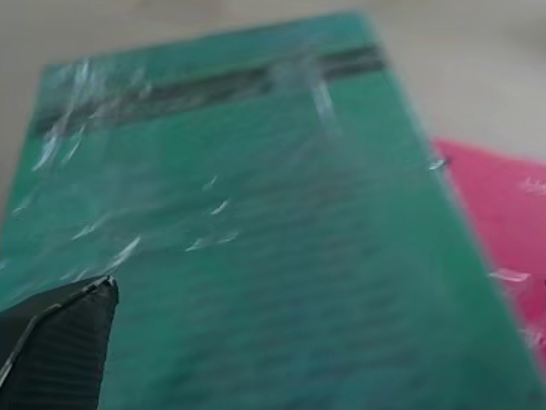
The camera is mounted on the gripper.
how far between the book at (258, 261) and the surface at (340, 271)
Measure in cm. 2.1 cm
Looking at this photo, what's the depth of the book at (258, 261), in cm? 15.3 cm
At what distance from the camera does the surface at (190, 105) appear, in cm? 20.5 cm
Report the depth value at the surface at (340, 271). Measure in cm. 14.8 cm
How far away from the viewer does the surface at (153, 98) sit, in cm? 21.1 cm
